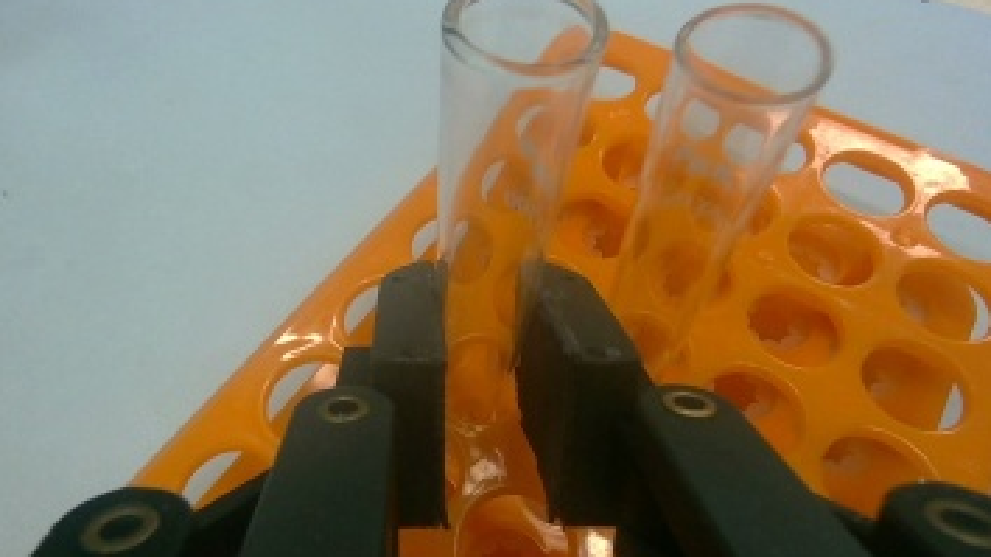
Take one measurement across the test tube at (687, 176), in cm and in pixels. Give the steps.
True span ≈ 1.6 cm
Endpoints: (645, 154), (754, 211)
Span in the image = √((754 − 645)² + (211 − 154)²) = 123 px
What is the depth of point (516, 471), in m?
0.095
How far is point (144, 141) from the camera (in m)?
0.223
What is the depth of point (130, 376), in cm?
17.3
